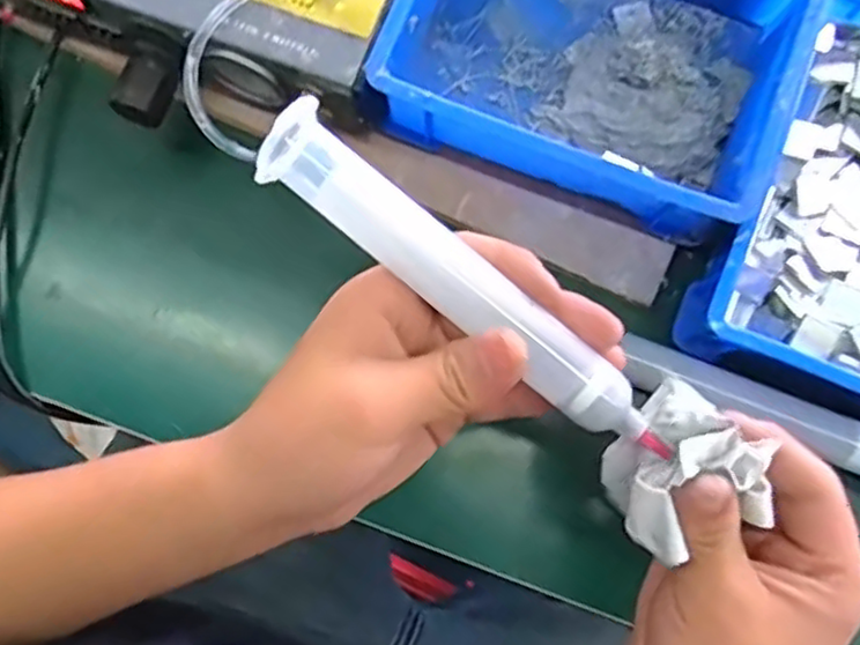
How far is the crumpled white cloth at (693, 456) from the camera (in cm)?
28.7
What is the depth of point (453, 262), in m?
0.27
